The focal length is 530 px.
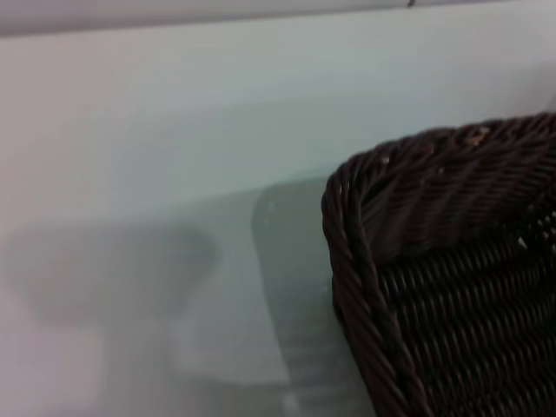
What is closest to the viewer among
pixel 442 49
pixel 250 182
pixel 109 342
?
pixel 109 342

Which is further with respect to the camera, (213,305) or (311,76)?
(311,76)

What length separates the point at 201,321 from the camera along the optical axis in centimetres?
38.6

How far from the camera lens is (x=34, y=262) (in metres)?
0.38

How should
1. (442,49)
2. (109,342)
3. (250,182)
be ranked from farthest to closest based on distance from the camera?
(442,49), (250,182), (109,342)

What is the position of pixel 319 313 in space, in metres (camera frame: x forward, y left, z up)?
(0.408, -0.036, -0.079)

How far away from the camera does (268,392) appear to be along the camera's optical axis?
0.37 m

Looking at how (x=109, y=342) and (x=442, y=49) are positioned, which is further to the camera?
(x=442, y=49)

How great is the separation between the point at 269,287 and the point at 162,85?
0.21 meters

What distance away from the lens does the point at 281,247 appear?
1.399 feet

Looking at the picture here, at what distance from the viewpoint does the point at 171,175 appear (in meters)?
0.43

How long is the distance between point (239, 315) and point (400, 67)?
12.23 inches

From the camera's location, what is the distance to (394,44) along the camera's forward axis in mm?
557

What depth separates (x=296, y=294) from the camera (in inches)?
16.18

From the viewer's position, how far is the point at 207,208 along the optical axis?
1.404 feet

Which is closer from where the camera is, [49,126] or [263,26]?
[49,126]

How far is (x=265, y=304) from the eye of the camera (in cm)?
40.2

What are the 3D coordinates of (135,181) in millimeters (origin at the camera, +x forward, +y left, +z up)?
(426, 109, 24)

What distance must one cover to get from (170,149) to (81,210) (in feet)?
0.29

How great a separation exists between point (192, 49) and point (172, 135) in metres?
0.10

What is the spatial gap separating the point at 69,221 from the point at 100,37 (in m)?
0.18

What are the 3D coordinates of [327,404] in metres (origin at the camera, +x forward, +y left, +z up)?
(0.379, -0.040, -0.138)

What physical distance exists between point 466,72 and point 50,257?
44.0cm
